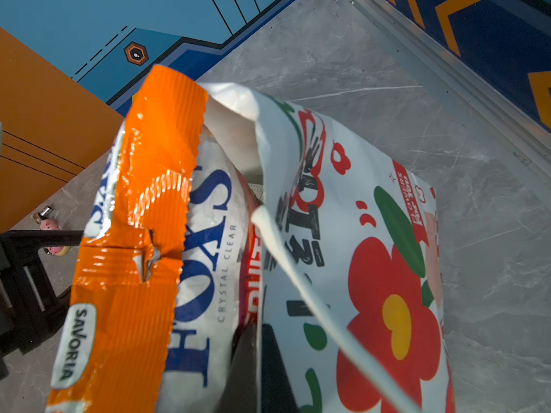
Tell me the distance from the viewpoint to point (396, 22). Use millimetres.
448
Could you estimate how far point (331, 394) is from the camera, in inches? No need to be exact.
4
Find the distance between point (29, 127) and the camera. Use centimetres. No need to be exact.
51
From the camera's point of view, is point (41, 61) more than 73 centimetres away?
no
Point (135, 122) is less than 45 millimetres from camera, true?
no
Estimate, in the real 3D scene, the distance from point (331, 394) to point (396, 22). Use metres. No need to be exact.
0.55
